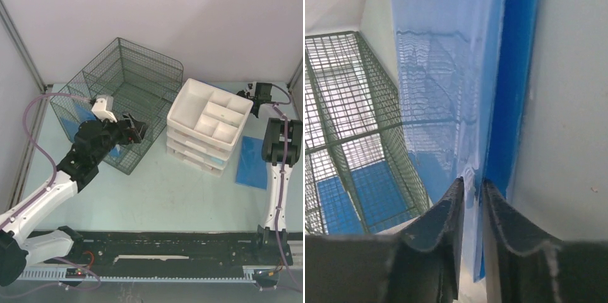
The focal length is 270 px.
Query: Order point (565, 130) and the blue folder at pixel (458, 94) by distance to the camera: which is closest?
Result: Point (565, 130)
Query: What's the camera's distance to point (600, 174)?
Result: 88 millimeters
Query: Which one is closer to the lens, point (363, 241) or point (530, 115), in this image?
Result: Point (363, 241)
